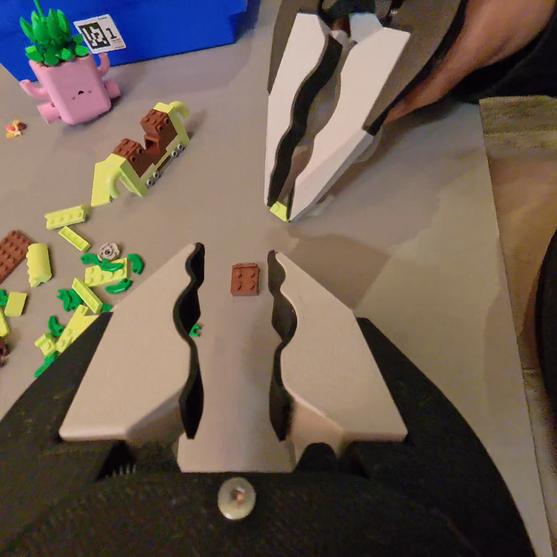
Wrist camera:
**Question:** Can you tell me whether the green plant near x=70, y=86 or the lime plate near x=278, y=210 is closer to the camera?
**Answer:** The lime plate

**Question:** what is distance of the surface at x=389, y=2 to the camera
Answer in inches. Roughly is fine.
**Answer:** 6 in

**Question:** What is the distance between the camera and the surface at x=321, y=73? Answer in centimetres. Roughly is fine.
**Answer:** 18 cm

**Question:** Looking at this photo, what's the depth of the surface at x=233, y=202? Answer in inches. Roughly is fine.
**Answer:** 9 in

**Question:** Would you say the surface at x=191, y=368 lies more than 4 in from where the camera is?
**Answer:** No

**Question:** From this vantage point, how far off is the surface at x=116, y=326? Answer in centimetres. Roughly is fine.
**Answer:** 8 cm

